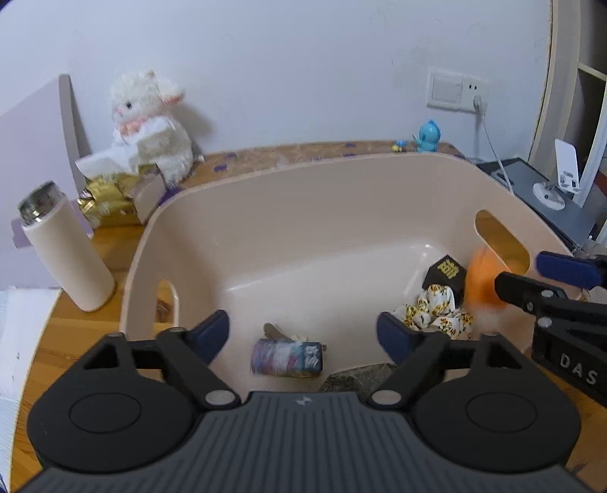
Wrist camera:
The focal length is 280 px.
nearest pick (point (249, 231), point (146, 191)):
point (249, 231)
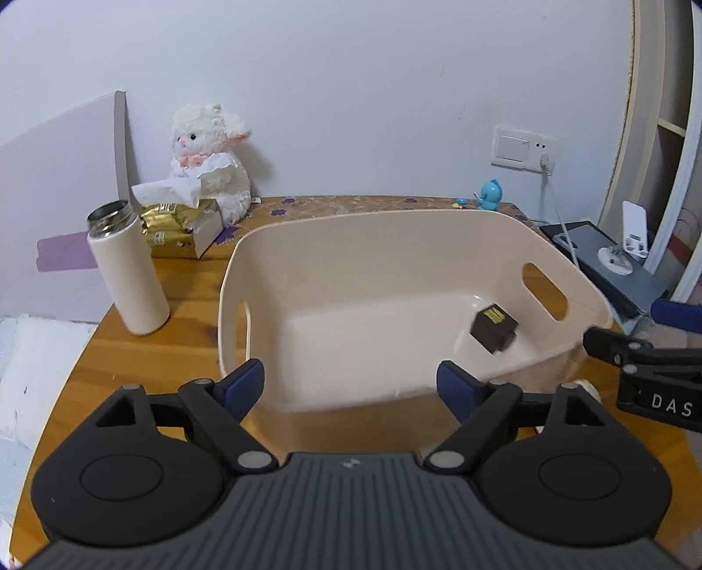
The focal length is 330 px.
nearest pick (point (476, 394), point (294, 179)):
point (476, 394)
